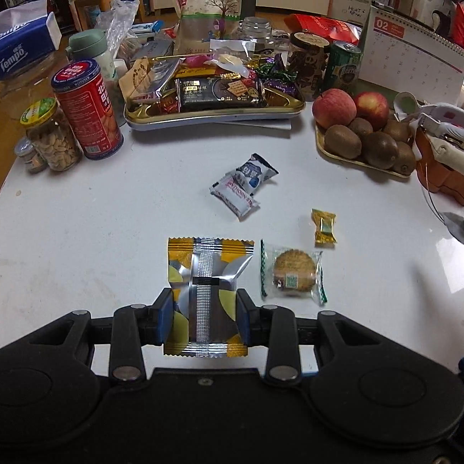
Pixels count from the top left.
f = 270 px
If a printed copy of the photo were rotated by 180 degrees once, where would the gold snack tray at <319, 136> be, right or left?
Left
If the gold snack tray at <319, 136> were pushed directly toward the centre of the photo, which way would it move in the image, left or right?
Left
